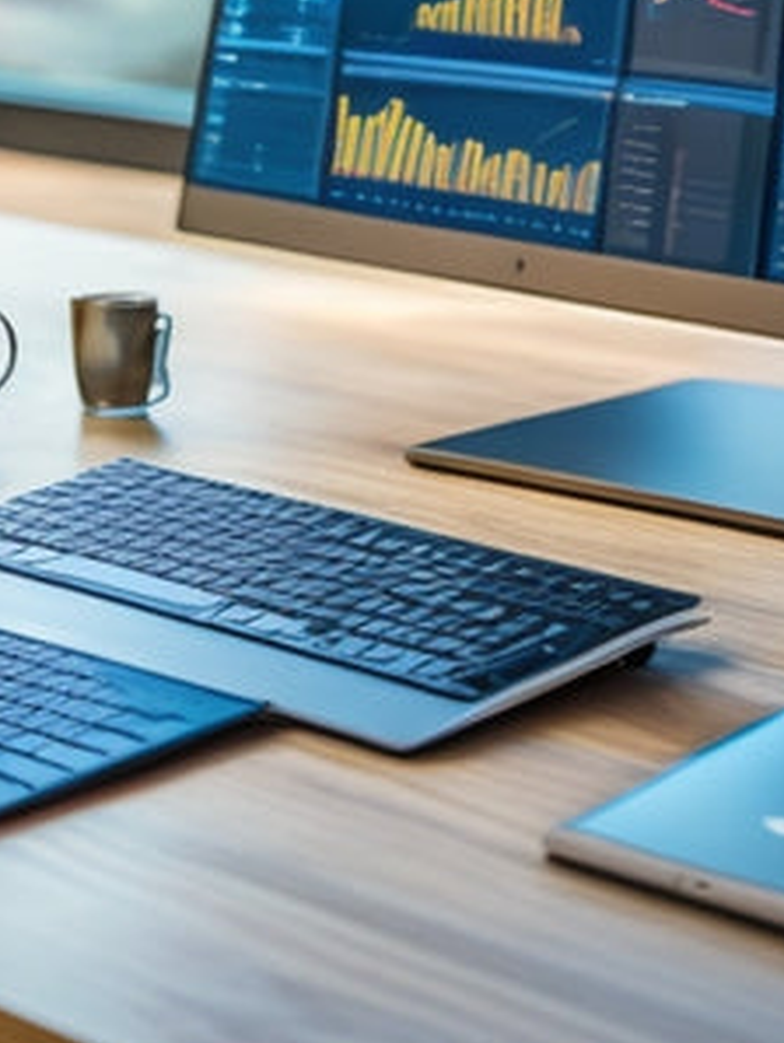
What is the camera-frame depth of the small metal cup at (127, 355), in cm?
163.6
